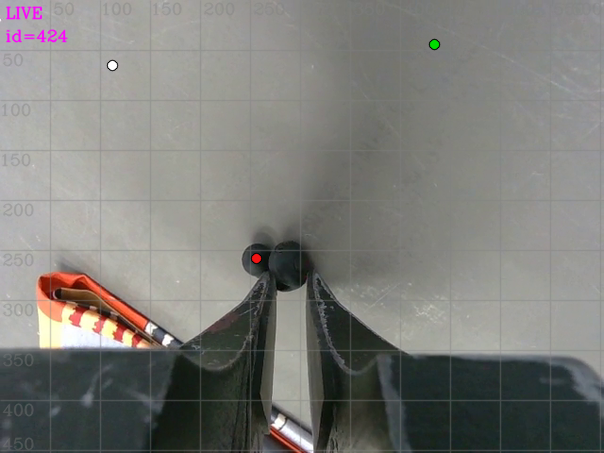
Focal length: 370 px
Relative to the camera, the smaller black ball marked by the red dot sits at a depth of 0.152 metres.
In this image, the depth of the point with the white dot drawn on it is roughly 0.140 metres.
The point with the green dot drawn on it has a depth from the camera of 0.098 metres.
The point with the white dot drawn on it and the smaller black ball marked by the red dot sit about 0.092 metres from each other.
